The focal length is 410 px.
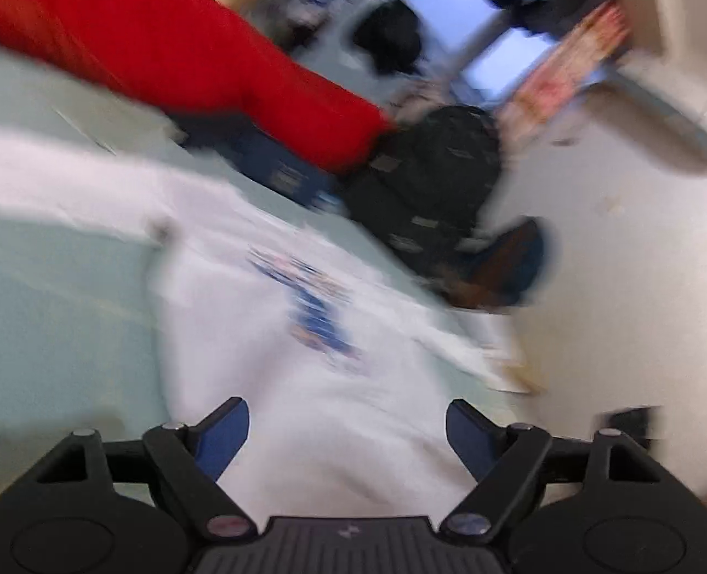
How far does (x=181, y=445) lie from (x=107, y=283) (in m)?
0.236

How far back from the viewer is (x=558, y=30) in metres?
1.724

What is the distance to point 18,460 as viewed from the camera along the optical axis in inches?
5.26

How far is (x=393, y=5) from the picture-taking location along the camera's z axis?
1699 millimetres

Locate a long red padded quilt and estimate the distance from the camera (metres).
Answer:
(145,33), 0.542 metres

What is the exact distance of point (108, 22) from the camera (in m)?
0.473

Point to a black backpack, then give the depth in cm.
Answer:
(425, 181), 95.4 cm

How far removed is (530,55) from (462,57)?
1.972ft

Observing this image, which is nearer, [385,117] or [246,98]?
[246,98]

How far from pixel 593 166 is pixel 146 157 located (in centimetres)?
211.4

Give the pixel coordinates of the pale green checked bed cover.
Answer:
(13, 323)

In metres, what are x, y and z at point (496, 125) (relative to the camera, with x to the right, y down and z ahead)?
(0.385, -0.442, 1.007)

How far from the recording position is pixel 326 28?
5.432ft

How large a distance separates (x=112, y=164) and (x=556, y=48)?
238.0 centimetres

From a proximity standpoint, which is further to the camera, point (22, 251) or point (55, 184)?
point (55, 184)

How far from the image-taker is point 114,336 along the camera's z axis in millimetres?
240

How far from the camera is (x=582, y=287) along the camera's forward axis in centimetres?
174.0

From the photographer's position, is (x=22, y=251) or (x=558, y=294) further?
(x=558, y=294)

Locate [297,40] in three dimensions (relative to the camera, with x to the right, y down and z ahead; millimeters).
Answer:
(-270, -1232, 1767)

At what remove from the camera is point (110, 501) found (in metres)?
0.059
